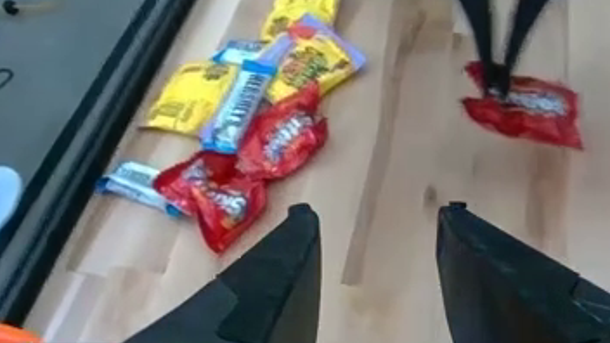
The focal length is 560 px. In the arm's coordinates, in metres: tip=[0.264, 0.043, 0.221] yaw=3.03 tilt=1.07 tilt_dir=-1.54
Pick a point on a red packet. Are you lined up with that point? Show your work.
Red packet: at (286, 134)
Where the gripper would land if lowered straight down: below the picture
Offset right in the picture ≈ -0.100 m
Offset up in the picture ≈ 0.215 m
Picture right, in the arm's axes = (cos(yaw), sin(yaw)) = (cos(3.03), sin(3.03)) = (-0.994, 0.111)
Picture up, in the arm's axes = (-sin(yaw), cos(yaw)) = (-0.111, -0.994)
Move = offset right * picture right + offset up * picture up = -0.100 * (-0.994, 0.111) + 0.215 * (-0.111, -0.994) = (0.076, -0.225) m
New position = tip + move = (0.264, 0.043) + (0.076, -0.225) = (0.340, -0.182) m
Length of the move = sqrt(0.076^2 + (-0.225)^2) = 0.237 m
Lined up (within 0.02 m)? 0.237 >= 0.02, so no
